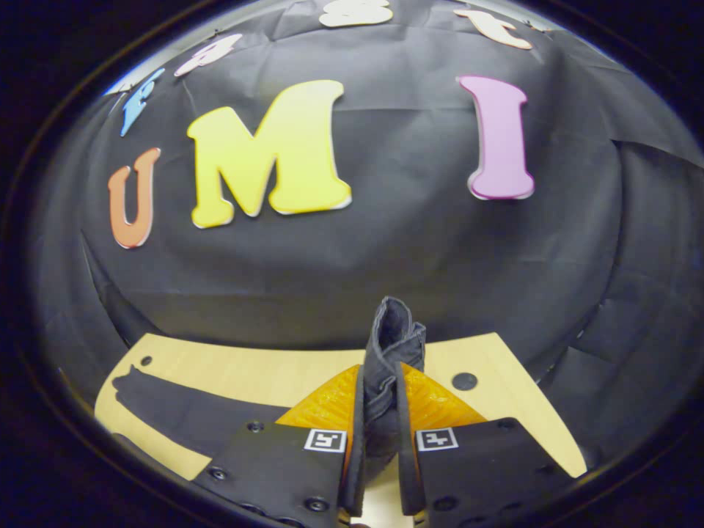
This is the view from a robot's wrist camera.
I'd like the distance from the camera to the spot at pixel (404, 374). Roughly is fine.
I'd say 12 centimetres.
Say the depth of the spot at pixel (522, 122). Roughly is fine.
Roughly 30 centimetres from the viewpoint.
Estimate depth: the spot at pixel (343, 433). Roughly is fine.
About 7 centimetres from the camera.
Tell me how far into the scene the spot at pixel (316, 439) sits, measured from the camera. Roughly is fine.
It's about 6 centimetres away.
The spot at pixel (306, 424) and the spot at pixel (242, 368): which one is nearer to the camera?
Looks like the spot at pixel (306, 424).
